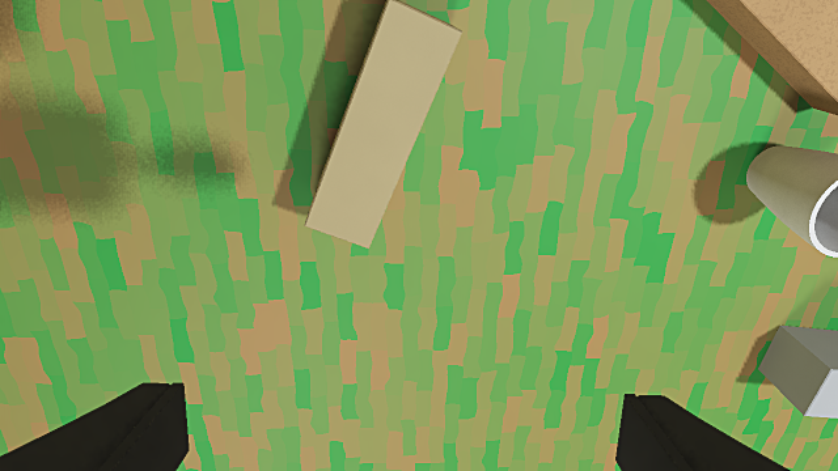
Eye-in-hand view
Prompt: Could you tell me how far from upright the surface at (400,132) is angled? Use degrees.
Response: about 90 deg

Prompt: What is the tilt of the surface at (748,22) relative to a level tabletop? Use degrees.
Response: about 90 deg

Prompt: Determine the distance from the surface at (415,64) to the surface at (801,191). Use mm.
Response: about 253 millimeters

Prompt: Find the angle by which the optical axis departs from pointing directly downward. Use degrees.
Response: about 25 deg

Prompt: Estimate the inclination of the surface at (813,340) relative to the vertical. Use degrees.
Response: about 0 deg

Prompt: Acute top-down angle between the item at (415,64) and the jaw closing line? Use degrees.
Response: about 69 deg

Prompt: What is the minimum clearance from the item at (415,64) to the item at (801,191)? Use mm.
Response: about 234 millimeters

